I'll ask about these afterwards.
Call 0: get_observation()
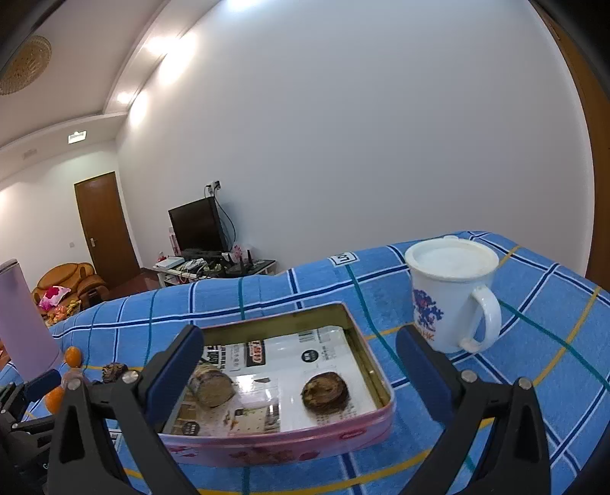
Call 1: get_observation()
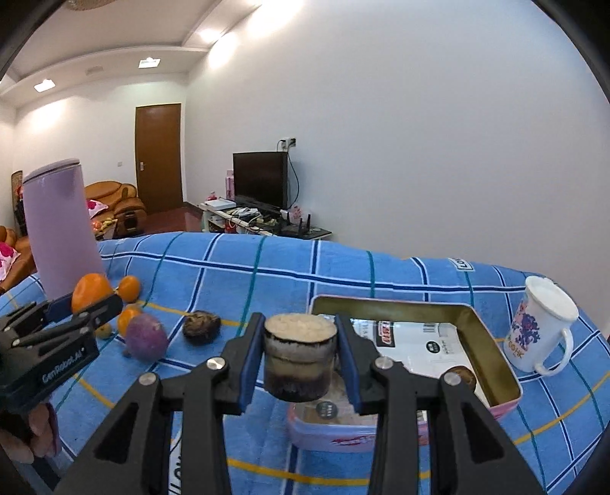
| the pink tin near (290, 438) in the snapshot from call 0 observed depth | 11.4 cm |
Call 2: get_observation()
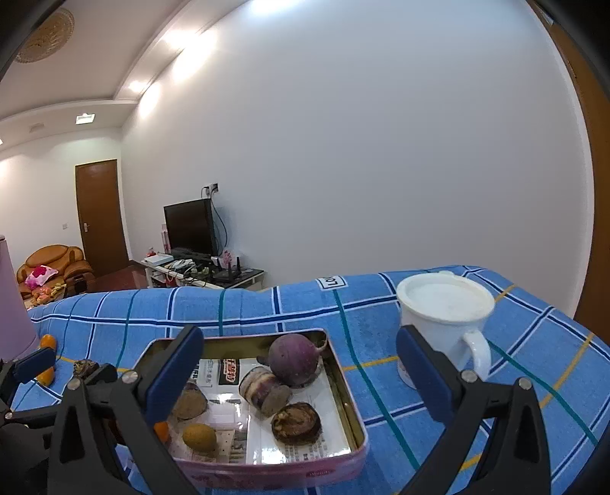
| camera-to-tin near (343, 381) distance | 16.3 cm |
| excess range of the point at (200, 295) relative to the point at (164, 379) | 23.9 cm |
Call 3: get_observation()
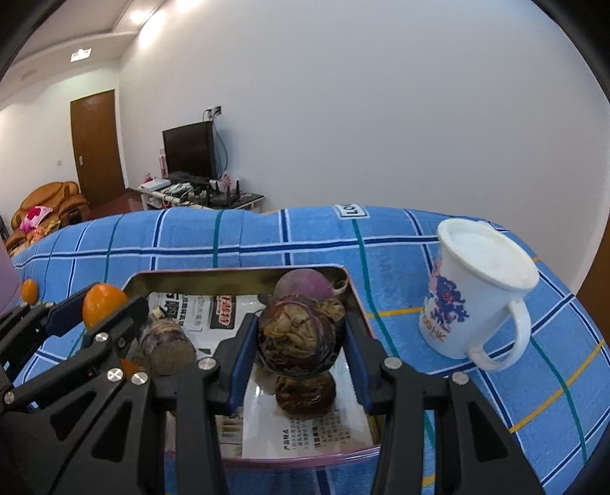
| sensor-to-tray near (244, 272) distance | 19.7 cm |
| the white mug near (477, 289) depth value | 12.0 cm |
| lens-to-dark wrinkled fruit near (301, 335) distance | 9.6 cm |
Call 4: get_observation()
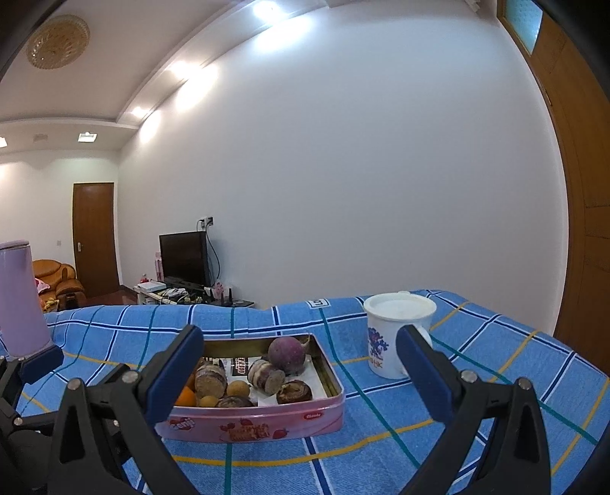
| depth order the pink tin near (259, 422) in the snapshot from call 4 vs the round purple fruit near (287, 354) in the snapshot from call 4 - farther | the round purple fruit |
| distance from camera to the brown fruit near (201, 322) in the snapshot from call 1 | 23.1 cm |
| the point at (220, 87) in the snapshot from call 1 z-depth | 226.1 cm |
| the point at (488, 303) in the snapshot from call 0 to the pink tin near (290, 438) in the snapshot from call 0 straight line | 17.7 cm |
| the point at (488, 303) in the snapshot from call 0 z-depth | 13.9 cm |
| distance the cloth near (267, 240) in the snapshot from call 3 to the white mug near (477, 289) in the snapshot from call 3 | 19.4 cm |
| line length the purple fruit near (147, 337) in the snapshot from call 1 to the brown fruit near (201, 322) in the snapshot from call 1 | 6.4 cm |
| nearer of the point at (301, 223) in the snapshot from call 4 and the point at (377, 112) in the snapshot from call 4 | the point at (377, 112) in the snapshot from call 4 |
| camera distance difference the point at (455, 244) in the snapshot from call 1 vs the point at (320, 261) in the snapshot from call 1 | 69.4 cm |
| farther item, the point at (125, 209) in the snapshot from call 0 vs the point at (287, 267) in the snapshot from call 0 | the point at (125, 209) in the snapshot from call 0 |
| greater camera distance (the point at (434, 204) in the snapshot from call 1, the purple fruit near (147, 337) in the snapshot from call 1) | the point at (434, 204) in the snapshot from call 1 |
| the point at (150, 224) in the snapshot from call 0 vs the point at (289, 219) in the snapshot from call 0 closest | the point at (289, 219) in the snapshot from call 0 |
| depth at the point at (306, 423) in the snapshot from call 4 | 17.6 cm |
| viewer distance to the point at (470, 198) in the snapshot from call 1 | 87.7 cm |
